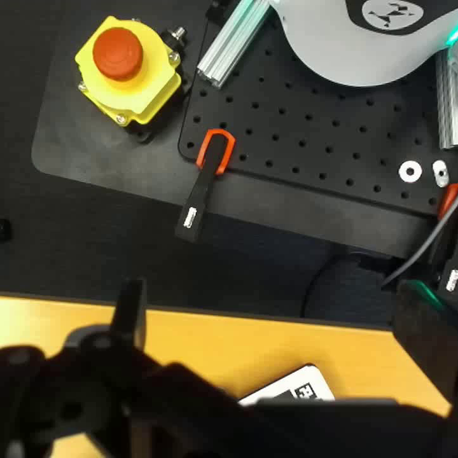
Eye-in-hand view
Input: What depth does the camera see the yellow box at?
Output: Roughly 37.9 centimeters
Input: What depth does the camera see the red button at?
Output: Roughly 35.2 centimeters
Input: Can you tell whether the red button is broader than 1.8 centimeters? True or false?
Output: True
